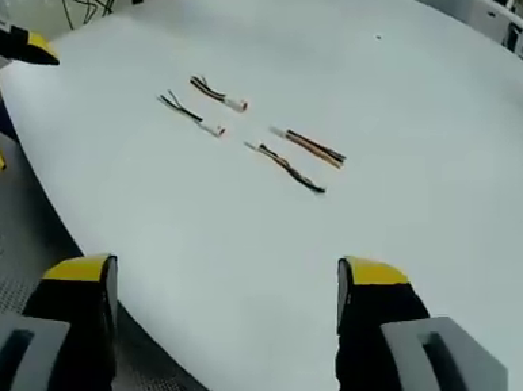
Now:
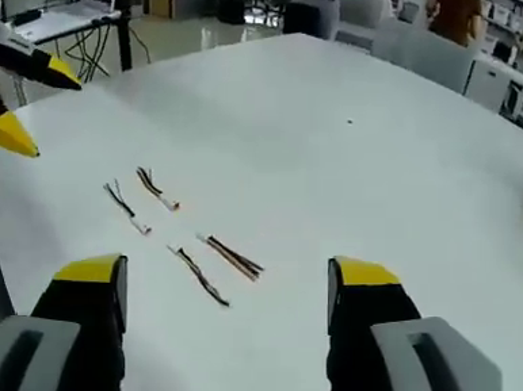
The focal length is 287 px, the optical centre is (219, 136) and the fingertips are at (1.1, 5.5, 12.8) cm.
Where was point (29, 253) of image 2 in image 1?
[86, 178]
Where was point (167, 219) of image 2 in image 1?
[238, 120]
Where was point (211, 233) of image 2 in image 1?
[287, 127]
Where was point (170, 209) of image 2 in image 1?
[237, 110]
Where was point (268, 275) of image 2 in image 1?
[350, 163]
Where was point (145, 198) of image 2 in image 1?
[208, 103]
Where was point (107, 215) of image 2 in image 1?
[171, 123]
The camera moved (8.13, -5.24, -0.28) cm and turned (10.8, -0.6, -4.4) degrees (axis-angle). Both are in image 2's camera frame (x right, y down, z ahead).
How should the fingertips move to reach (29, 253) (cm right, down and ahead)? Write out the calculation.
In image 1: (86, 178)
Lens distortion: too large to triangulate
Depth: about 24.6 cm
Right of the camera: about -21.1 cm
Down from the camera: about 13.0 cm
From the fingertips = (right, down, depth) - fingertips = (-21.1, 13.0, 24.6) - (1.1, 5.5, 12.8) = (-22.2, 7.5, 11.8) cm
Between the fingers? no
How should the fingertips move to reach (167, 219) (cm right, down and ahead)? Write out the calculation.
In image 1: (238, 120)
Lens distortion: small
Without the rotation = (238, 120) rotated by (-10.8, 0.6, 4.4) degrees = (240, 176)
Shift in x = 240 - 167 = 73 px
Pixels from centre = 240 - 219 = 21 px
Depth = (focal length * move right - pixels from centre * move ahead) / shift = (287 * 8.13 - 21 * (-0.28)) / 73 = (2333.31 - (-5.88)) / 73 = 2339.19 / 73 = 32.0 cm
Right of the camera: about -6.1 cm
Down from the camera: about 9.7 cm
From the fingertips = (right, down, depth) - fingertips = (-6.1, 9.7, 32.0) - (1.1, 5.5, 12.8) = (-7.2, 4.2, 19.2) cm
Between the fingers? no
